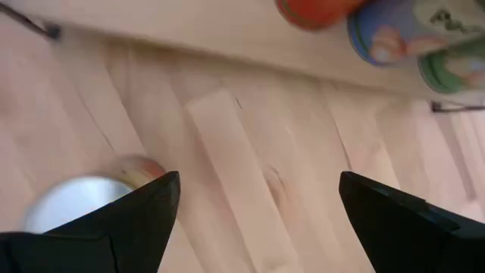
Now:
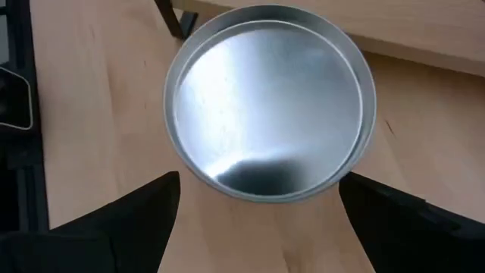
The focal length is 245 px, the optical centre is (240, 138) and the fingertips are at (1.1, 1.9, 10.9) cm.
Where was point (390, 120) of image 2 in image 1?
[239, 98]
